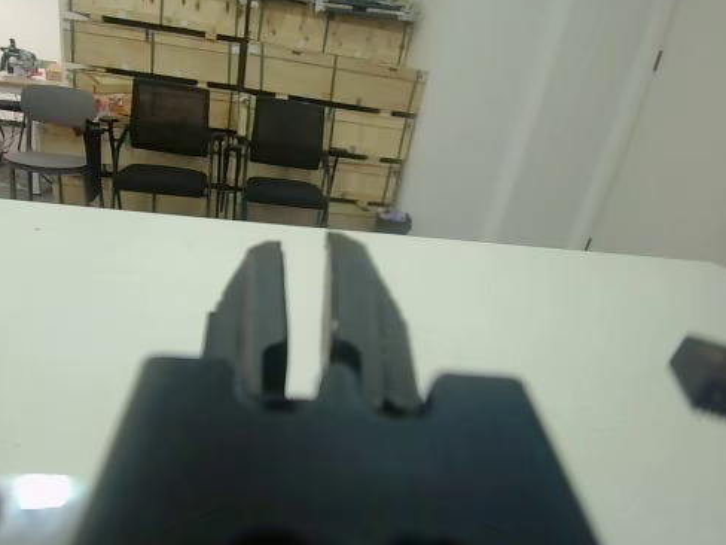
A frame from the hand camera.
**Question:** In this picture, how far from the camera is pixel [661, 154]? No need to be exact. Spell it out.
**Answer:** Two hundred forty-six centimetres.

**Question:** distance camera pixel [133, 87]
No need to be exact. Spell it out.
**Answer:** Two hundred fourteen centimetres.

**Question:** Based on this photo, what's the distance between pixel [97, 9] and pixel [225, 197]? No need to be exact. Spell it out.
**Answer:** One hundred sixteen centimetres.

**Question:** What's the front-to-back distance from pixel [667, 523] to pixel [97, 9], relative to the camera? No need to be exact. Spell it out.
**Answer:** One hundred ninety-one centimetres.

**Question:** How far is pixel [661, 154] away from pixel [133, 87]? No need to be exact. Spell it out.
**Answer:** Two hundred seventy-two centimetres.

